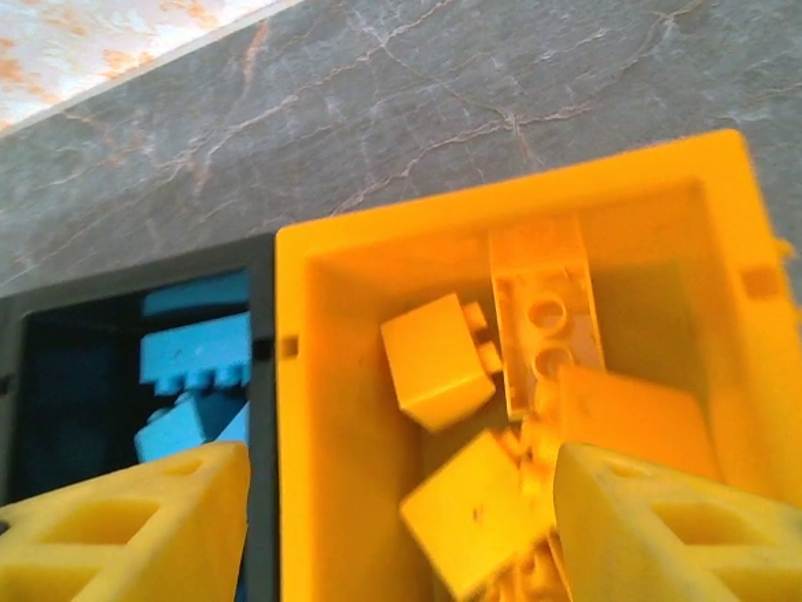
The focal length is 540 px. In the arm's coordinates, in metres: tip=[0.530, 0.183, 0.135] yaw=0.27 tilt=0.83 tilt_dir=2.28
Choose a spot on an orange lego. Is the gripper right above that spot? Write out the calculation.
Orange lego: at (441, 371)
Spot straight below the gripper: (511, 448)
Offset right in the image ≈ -0.022 m
Offset up in the image ≈ 0.023 m
Image right, in the arm's axes = (cos(yaw), sin(yaw)) = (cos(0.27), sin(0.27)) = (0.964, 0.267)
Image up, in the arm's axes = (-sin(yaw), cos(yaw)) = (-0.267, 0.964)
Move = offset right * image right + offset up * image up = -0.022 * (0.964, 0.267) + 0.023 * (-0.267, 0.964) = (-0.027, 0.016) m
New position = tip + move = (0.530, 0.183) + (-0.027, 0.016) = (0.503, 0.199) m
Length of the move = sqrt((-0.027)^2 + 0.016^2) = 0.031 m
Lined up (within 0.02 m)? 0.031 >= 0.02, so no
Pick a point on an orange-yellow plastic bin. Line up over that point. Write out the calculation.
Orange-yellow plastic bin: at (651, 230)
Spot straight below the gripper: (511, 448)
Offset right in the image ≈ 0.045 m
Offset up in the image ≈ 0.058 m
Image right, in the arm's axes = (cos(yaw), sin(yaw)) = (cos(0.27), sin(0.27)) = (0.964, 0.267)
Image up, in the arm's axes = (-sin(yaw), cos(yaw)) = (-0.267, 0.964)
Move = offset right * image right + offset up * image up = 0.045 * (0.964, 0.267) + 0.058 * (-0.267, 0.964) = (0.028, 0.068) m
New position = tip + move = (0.530, 0.183) + (0.028, 0.068) = (0.558, 0.251) m
Length of the move = sqrt(0.028^2 + 0.068^2) = 0.074 m
Lined up before moving (within 0.02 m)? 0.074 >= 0.02, so no
